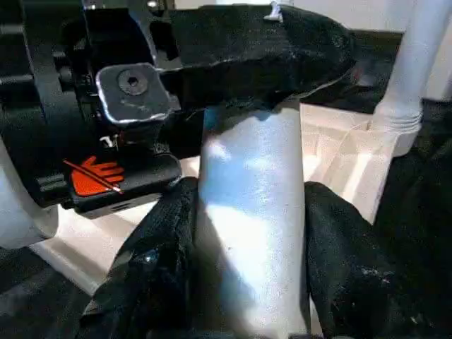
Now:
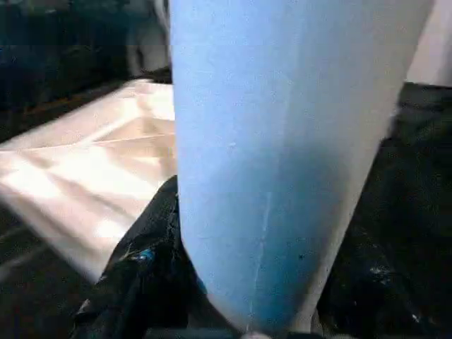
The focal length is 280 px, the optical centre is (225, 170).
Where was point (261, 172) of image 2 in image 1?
out of view
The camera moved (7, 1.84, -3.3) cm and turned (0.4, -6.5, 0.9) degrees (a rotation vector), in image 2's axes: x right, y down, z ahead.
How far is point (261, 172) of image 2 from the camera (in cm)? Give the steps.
Same point in image 1: out of view, so can't triangulate
Estimated depth ≈ 5.2 cm
